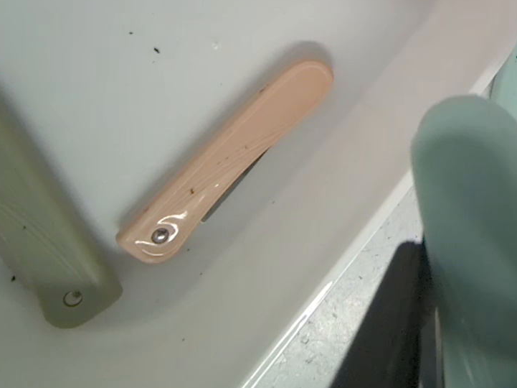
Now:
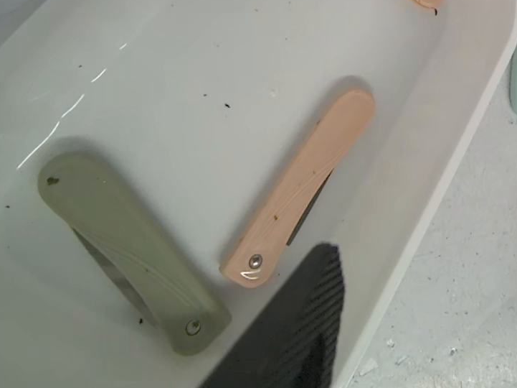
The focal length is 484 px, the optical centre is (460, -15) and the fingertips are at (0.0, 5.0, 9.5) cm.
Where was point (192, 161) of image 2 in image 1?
[103, 108]
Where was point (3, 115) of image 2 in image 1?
out of view
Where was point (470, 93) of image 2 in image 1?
[444, 89]
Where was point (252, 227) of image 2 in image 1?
[161, 197]
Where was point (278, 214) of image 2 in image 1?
[196, 187]
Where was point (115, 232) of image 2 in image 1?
out of view
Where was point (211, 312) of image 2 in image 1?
[97, 285]
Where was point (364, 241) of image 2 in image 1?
[293, 234]
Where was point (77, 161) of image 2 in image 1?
out of view
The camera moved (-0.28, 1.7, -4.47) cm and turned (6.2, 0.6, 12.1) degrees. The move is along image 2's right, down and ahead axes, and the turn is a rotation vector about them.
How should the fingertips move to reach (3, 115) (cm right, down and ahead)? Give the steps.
Match in image 1: out of view, so can't triangulate
Depth: about 18.8 cm
Right of the camera: about -17.9 cm
Down from the camera: about 4.7 cm
From the fingertips = (right, down, depth) - fingertips = (-17.9, 4.7, 18.8) - (0.0, 5.0, 9.5) = (-17.9, -0.3, 9.3) cm
Between the fingers? no
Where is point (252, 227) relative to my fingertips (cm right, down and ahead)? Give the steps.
Match in image 1: (161, 197)
Lens distortion: small
Corrected for the turn = (161, 197) rotated by (-6.2, -0.6, -12.1) degrees = (195, 328)
Parallax in y = 328 - 227 = 101 px
Pixels from centre = 328 - (-15) = 343 px
Depth = (focal length * move down - pixels from centre * move ahead) / parallax = (484 * 1.7 - 343 * (-4.47)) / 101 = (822.8 - (-1533.21)) / 101 = 2356.01 / 101 = 23.3 cm
Right of the camera: about -10.1 cm
Down from the camera: about 10.9 cm
From the fingertips = (right, down, depth) - fingertips = (-10.1, 10.9, 23.3) - (0.0, 5.0, 9.5) = (-10.1, 5.9, 13.8) cm
Between the fingers? no
